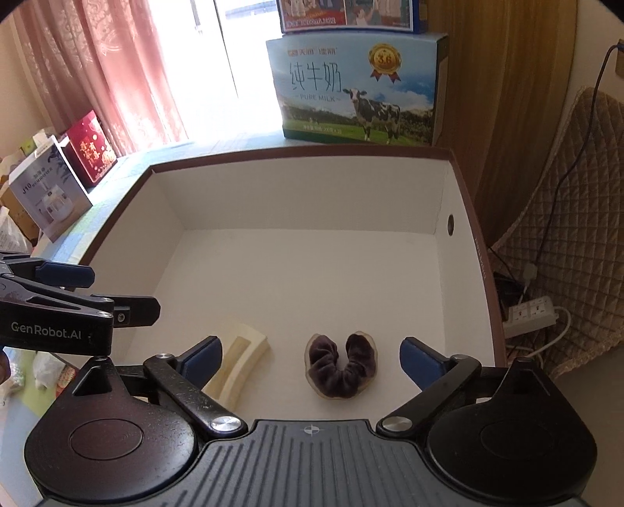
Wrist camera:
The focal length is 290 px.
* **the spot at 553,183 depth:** 46 centimeters
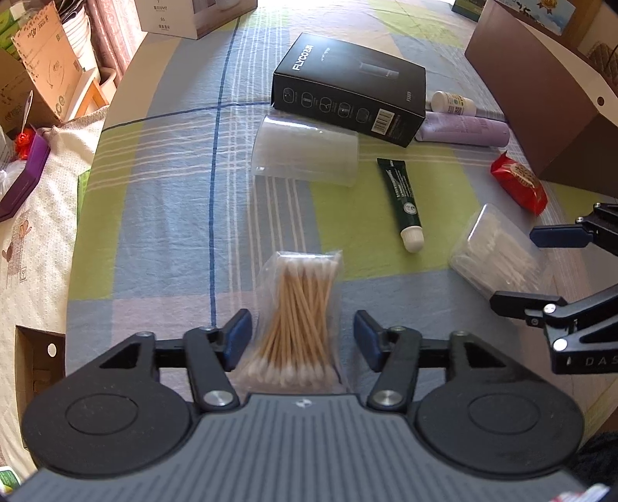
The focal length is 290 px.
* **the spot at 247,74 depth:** 26 centimeters
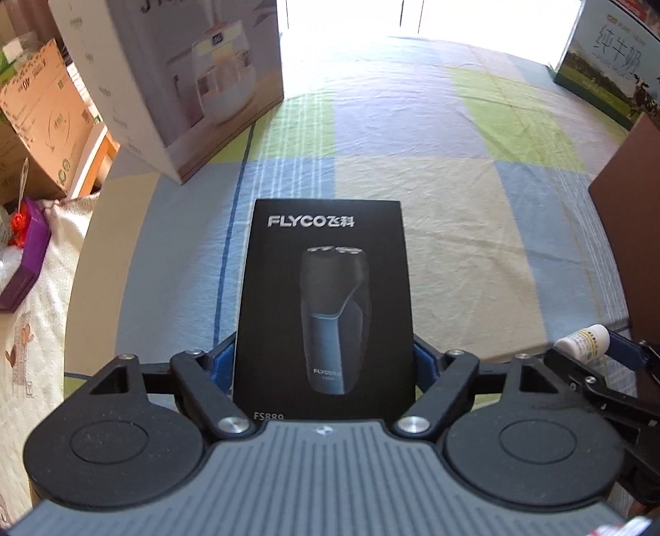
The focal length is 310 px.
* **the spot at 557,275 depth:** 19 centimeters
